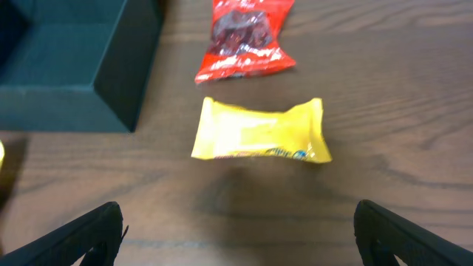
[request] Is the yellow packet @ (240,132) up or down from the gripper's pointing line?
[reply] down
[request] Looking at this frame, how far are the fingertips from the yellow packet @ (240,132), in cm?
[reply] 13.8 cm
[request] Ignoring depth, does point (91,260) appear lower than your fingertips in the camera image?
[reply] yes
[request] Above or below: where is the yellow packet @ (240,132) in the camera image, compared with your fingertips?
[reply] above
